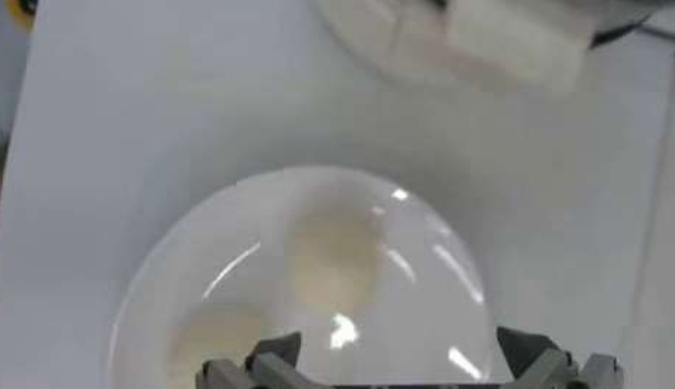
The plate seen at <145, 332> — depth, in cm? Round it. Say it as you would aloud.
Answer:
thirty-six centimetres
The point at <349, 43> — depth, in cm? Round it. Say it as you would aloud.
Answer:
forty-two centimetres
The point at <588, 27> — depth, in cm? Round it. Say it as you would aloud.
Answer:
twenty-four centimetres
The point at <579, 63> — depth, in cm? Round it. Say it as you would aloud.
Answer:
twenty-five centimetres
The point at <466, 193> — depth, in cm? Round it. Say it as you would aloud.
Answer:
forty-five centimetres
The point at <493, 215> — depth, in cm? Round it. Say it as you would aloud.
Answer:
forty-five centimetres
how far away is the point at <595, 288> from the camera in this shot
(Unit: cm) Round it. Say it as you would aloud.
Answer:
forty-eight centimetres
